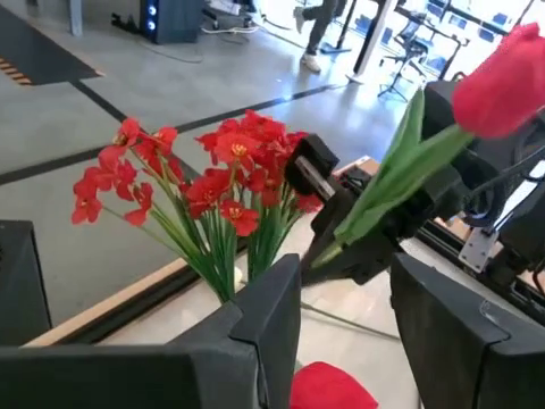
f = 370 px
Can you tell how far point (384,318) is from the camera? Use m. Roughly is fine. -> 0.56 metres.
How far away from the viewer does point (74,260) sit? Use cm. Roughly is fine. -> 144 centimetres.
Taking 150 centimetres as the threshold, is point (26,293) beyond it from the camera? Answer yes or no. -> No.
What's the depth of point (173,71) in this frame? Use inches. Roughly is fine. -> 114 inches.
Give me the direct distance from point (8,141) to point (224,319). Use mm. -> 2171 millimetres.
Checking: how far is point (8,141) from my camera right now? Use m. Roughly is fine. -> 1.84 metres.
